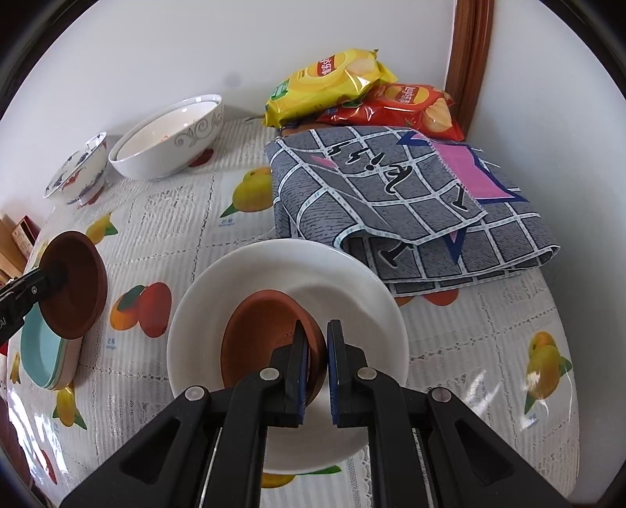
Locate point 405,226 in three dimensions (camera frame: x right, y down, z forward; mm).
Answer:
(65, -30, 170)

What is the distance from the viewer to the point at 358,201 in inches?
6.41

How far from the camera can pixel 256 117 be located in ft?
1.179

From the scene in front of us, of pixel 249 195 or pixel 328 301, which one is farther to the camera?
pixel 249 195

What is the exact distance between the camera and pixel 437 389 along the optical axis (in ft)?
0.210

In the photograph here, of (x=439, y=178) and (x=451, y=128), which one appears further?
(x=451, y=128)

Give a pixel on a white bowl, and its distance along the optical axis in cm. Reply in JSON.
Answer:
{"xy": [352, 297], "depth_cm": 13.0}

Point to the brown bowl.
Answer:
[78,285]

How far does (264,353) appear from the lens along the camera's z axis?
116 millimetres

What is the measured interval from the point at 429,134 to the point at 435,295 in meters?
0.205

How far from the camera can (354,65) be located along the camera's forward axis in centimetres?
22.0

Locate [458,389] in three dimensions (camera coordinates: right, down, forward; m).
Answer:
(0.103, 0.090, 0.137)

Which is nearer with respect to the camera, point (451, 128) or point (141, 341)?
point (141, 341)

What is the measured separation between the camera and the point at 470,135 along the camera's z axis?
379mm

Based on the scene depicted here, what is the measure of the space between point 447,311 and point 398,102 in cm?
26.4

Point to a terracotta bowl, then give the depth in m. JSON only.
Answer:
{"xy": [261, 337], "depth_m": 0.117}

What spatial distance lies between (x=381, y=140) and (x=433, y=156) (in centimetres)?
5.6

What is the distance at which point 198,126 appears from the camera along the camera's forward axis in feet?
0.765

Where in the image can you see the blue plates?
(35, 351)

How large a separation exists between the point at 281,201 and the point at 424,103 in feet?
0.778

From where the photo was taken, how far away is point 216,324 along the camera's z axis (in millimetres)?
130
